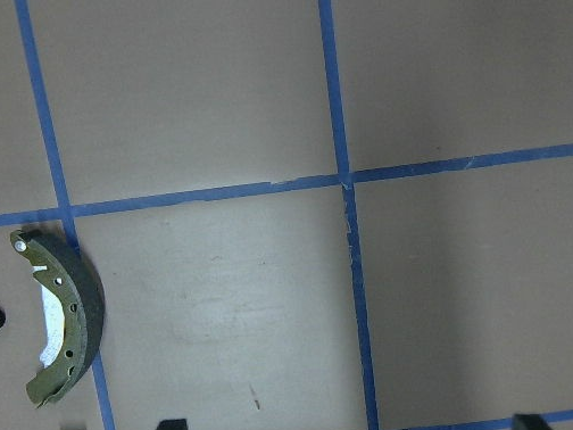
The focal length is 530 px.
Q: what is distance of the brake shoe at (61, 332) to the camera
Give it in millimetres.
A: 459 mm
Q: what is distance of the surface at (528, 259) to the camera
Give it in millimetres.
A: 445 mm
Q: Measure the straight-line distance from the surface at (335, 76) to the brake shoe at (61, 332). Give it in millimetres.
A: 318 mm
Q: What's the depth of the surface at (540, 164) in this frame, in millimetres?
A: 434 mm
